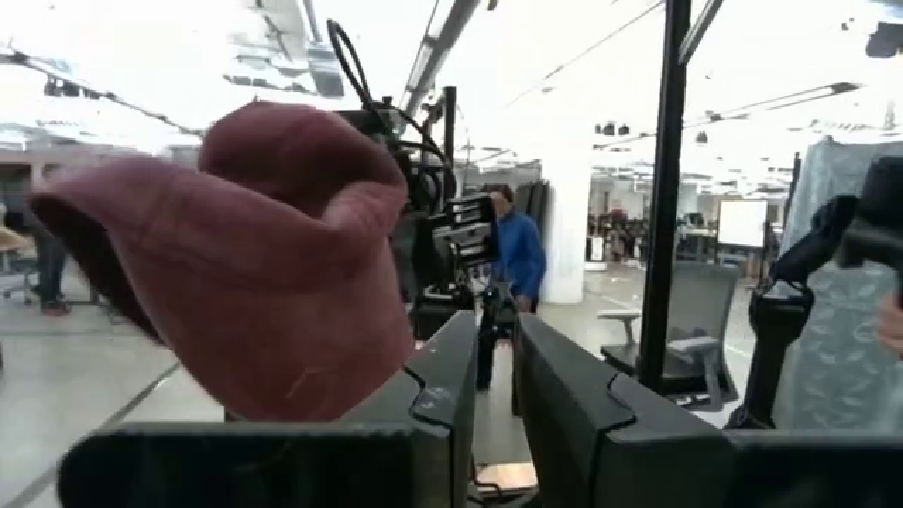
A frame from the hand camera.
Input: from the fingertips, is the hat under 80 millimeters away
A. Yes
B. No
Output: B
